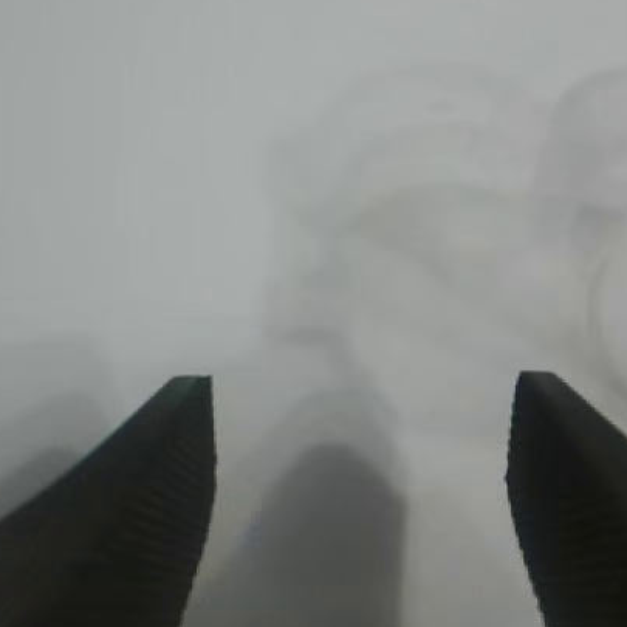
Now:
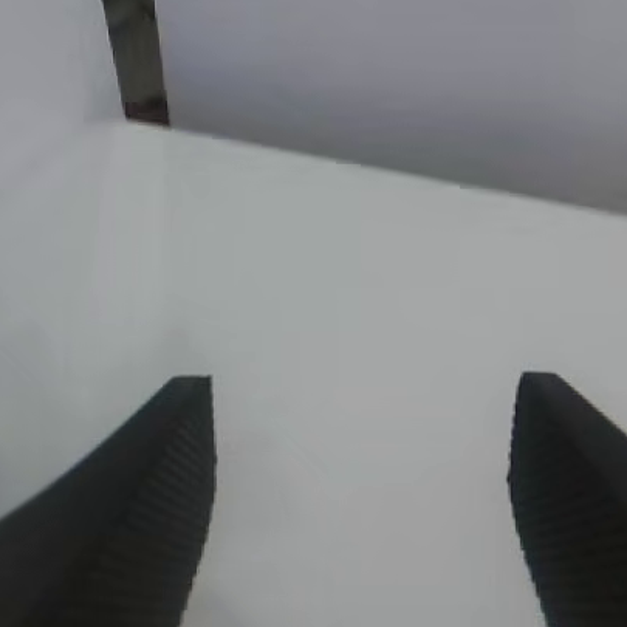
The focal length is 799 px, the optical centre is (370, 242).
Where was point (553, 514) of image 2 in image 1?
on the gripper
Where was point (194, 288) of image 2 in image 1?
out of view
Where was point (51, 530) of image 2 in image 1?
on the gripper
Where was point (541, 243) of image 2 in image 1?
out of view
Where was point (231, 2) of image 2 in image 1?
out of view
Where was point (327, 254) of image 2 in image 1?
out of view
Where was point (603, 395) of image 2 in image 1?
out of view
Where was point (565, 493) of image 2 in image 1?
on the gripper
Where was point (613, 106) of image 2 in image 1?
out of view
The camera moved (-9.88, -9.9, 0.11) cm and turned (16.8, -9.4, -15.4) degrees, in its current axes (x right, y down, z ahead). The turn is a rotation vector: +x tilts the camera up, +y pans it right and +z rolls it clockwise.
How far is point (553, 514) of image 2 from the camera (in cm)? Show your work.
In image 1: it moves with the camera, so can't triangulate
Estimated depth ≈ 10.3 cm
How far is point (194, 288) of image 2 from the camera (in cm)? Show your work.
In image 1: out of view, so can't triangulate
Estimated depth ≈ 37.7 cm
